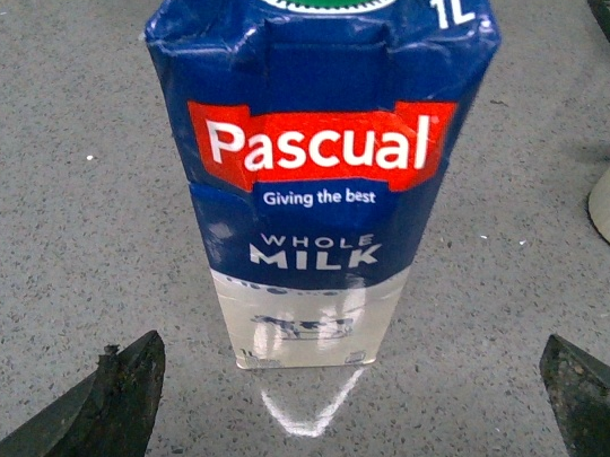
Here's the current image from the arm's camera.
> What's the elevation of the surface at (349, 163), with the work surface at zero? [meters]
0.159 m.
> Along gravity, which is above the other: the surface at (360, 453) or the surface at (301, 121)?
The surface at (301, 121).
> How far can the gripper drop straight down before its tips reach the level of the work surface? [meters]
0.135 m.
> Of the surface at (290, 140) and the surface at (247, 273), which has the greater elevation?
The surface at (290, 140).
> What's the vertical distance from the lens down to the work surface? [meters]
0.231 m.
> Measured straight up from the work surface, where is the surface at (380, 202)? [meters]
0.149 m.
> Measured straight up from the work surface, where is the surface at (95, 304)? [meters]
0.000 m.
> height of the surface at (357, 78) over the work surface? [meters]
0.177 m.
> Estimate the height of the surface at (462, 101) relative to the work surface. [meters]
0.173 m.
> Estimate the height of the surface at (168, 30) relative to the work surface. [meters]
0.184 m.
